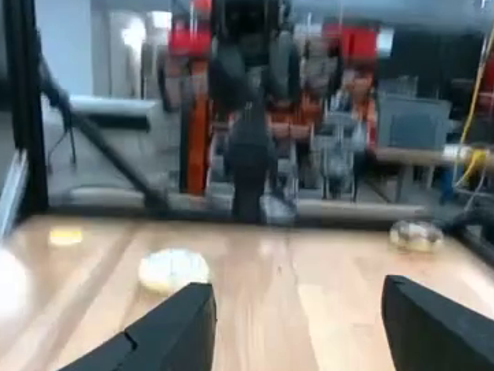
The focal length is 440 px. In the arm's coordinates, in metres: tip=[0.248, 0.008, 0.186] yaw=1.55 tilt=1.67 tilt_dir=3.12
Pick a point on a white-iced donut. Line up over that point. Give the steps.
White-iced donut: pixel (173, 266)
Spot straight below the gripper: below the image
Error right in the image ≈ -0.100 m
Error up in the image ≈ 0.373 m
Image right, in the arm's axes = (cos(yaw), sin(yaw)) = (cos(1.55), sin(1.55)) = (0.021, 1.000)
Image up, in the arm's axes = (-sin(yaw), cos(yaw)) = (-1.000, 0.021)
Move = error right × image right + error up × image up = -0.100 × (0.021, 1.000) + 0.373 × (-1.000, 0.021) = (-0.375, -0.092) m
New position = tip + move = (0.248, 0.008) + (-0.375, -0.092) = (-0.127, -0.084) m
Distance to move = √((-0.375)² + (-0.092)²) = 0.386 m
Lined up before moving (within 0.02 m)? 0.386 ≥ 0.02, so no
